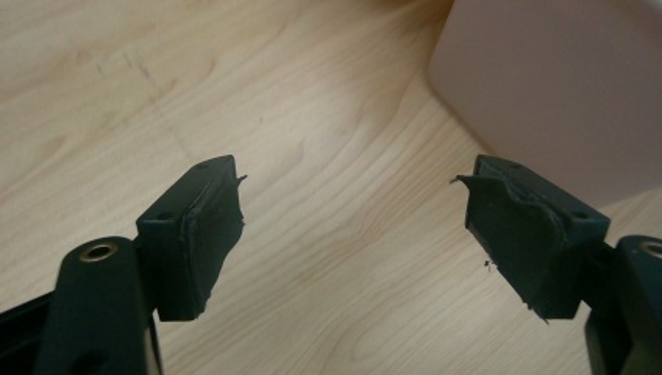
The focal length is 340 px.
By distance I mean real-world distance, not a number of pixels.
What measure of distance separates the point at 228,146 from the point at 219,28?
10.7 centimetres

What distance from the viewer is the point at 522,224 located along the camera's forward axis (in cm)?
8.3

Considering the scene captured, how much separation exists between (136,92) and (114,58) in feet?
0.12

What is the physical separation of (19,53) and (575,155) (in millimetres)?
382

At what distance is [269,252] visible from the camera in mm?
209

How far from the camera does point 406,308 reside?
0.20 m

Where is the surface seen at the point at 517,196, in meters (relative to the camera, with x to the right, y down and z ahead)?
(0.047, 0.002, 0.085)

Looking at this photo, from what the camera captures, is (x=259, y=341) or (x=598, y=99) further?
(x=259, y=341)

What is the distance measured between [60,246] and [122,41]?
160 mm

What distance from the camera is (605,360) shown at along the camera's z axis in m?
0.06

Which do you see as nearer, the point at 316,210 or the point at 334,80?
the point at 316,210

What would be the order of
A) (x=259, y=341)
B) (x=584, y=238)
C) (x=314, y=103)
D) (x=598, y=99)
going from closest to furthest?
(x=584, y=238) < (x=598, y=99) < (x=259, y=341) < (x=314, y=103)

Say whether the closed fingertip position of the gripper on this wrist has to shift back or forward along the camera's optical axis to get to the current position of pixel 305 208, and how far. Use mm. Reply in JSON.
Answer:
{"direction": "forward", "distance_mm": 112}

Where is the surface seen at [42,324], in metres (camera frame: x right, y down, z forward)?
(-0.054, 0.025, 0.063)

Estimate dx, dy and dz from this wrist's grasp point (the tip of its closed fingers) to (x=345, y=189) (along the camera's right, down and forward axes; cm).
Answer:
(0.5, 0.6, 11.8)

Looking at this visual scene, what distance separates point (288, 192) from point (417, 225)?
0.09m

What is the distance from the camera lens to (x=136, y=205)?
0.22 m

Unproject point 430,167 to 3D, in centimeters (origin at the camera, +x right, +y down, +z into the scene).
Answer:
(6.8, -1.4, 23.5)

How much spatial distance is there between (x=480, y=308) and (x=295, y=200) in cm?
13.1

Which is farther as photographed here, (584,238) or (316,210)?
(316,210)

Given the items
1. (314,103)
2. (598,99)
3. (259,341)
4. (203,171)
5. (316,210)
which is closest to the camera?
(203,171)

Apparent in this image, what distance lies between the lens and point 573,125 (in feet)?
0.57

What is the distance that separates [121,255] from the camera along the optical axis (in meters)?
0.07

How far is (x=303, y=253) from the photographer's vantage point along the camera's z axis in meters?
0.21

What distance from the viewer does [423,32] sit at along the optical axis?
279 mm

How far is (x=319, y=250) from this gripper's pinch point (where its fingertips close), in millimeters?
113

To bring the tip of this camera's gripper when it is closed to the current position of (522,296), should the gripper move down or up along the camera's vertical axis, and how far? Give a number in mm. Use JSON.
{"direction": "down", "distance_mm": 31}
